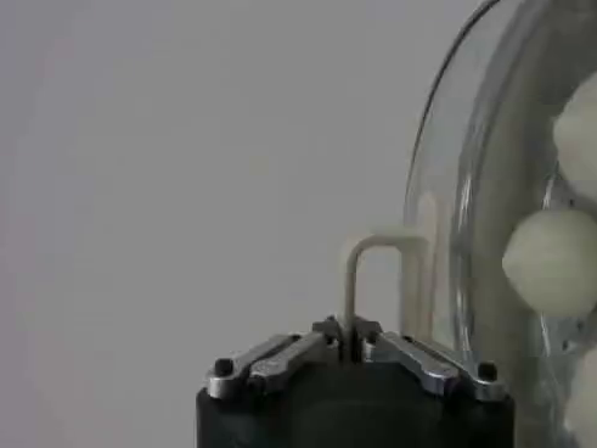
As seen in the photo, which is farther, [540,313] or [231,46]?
[231,46]

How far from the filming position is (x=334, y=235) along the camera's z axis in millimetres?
502

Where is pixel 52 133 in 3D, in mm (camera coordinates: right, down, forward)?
(-288, -107, 489)

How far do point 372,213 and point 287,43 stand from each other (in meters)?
0.22

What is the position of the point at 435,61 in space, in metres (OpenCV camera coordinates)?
(0.160, -0.189, 0.455)

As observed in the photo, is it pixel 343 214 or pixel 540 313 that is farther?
pixel 343 214

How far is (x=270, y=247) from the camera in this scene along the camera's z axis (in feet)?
1.66

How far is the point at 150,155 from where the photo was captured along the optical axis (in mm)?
485

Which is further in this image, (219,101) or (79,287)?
(79,287)

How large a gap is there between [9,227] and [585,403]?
59.4 cm

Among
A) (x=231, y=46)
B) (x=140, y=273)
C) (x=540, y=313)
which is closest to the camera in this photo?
(x=540, y=313)

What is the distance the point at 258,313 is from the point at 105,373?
213 mm

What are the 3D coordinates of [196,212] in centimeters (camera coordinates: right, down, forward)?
(-12.2, -1.4, 49.2)

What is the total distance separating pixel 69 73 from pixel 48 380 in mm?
384

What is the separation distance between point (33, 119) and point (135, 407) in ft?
1.24

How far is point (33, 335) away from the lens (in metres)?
0.53

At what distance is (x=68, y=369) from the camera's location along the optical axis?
20.95 inches

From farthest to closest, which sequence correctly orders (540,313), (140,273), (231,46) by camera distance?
1. (140,273)
2. (231,46)
3. (540,313)

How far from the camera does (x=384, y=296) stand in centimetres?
51.3

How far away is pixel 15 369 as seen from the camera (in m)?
0.54

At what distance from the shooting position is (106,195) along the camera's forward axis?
49.5 centimetres

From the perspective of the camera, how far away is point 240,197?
1.601 feet

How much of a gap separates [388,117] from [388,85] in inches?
1.42
